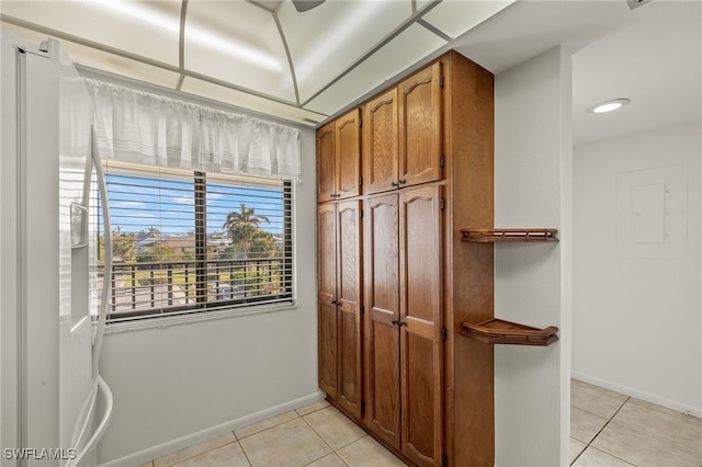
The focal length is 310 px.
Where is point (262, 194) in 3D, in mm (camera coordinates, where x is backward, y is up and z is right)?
(-2508, 320, -726)

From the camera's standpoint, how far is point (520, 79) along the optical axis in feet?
5.65

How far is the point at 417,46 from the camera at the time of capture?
5.30 feet

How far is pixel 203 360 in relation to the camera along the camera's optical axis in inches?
86.3

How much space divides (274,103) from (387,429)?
93.8 inches

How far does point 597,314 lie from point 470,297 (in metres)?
2.18

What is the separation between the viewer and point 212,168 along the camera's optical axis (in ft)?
7.16

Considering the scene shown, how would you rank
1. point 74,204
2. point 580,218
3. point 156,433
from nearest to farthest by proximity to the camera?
point 74,204 < point 156,433 < point 580,218

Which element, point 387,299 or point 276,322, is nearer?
point 387,299

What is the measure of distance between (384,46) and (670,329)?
3.19m

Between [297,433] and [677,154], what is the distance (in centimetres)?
375

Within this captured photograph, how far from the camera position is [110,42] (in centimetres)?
158

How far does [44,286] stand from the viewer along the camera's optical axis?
762 millimetres

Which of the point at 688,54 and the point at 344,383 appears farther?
the point at 344,383

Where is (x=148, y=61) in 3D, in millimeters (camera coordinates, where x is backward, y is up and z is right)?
(-1739, 979, -1154)

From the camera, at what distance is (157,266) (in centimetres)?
206

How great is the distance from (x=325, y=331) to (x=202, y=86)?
206cm

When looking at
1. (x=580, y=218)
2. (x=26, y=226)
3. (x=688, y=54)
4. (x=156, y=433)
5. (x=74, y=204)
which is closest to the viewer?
(x=26, y=226)

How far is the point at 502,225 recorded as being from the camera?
1.79 metres

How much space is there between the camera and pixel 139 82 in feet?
6.42

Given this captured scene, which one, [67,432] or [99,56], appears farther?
[99,56]

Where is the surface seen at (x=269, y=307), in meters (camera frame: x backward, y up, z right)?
(-2.49, -0.60, -0.67)

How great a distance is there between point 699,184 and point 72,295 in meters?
3.95
